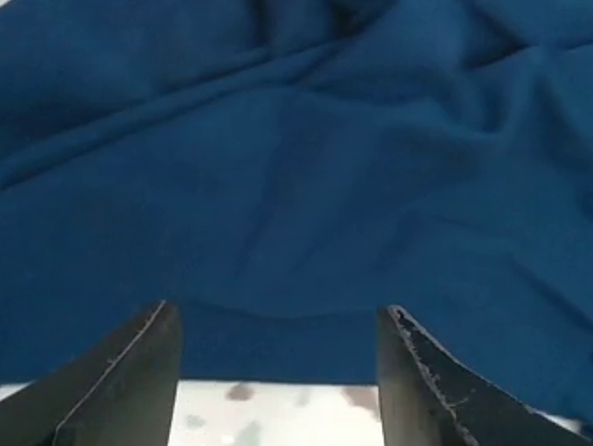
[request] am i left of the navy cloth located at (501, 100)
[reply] yes
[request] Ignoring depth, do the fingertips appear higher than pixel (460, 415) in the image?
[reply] yes
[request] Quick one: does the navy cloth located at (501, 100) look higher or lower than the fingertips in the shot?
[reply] higher
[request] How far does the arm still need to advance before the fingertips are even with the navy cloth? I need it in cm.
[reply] 14.9 centimeters
